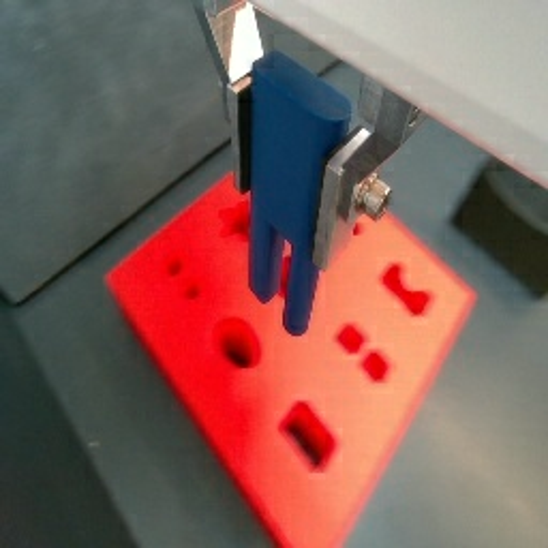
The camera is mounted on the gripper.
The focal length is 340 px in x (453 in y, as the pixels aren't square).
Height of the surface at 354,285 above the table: 4.9 cm
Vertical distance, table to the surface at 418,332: 5.0 cm
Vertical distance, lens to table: 29.0 cm
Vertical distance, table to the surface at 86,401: 0.0 cm
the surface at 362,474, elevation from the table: 4.9 cm
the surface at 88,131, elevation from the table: 6.1 cm
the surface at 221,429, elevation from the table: 4.9 cm
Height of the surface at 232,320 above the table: 4.6 cm
